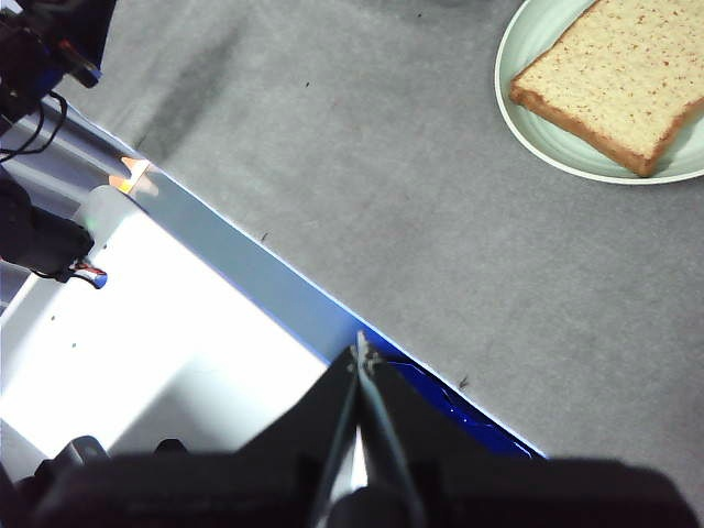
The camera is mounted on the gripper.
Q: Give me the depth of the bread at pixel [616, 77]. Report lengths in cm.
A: 33.6 cm.
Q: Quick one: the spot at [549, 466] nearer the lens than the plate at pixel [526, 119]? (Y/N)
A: Y.
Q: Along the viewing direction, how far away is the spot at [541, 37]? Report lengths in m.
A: 0.382 m.
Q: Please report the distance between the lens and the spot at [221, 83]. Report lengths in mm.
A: 526 mm.
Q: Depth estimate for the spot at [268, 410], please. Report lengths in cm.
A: 39.7 cm.
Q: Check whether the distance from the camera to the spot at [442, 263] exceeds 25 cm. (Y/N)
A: Y.
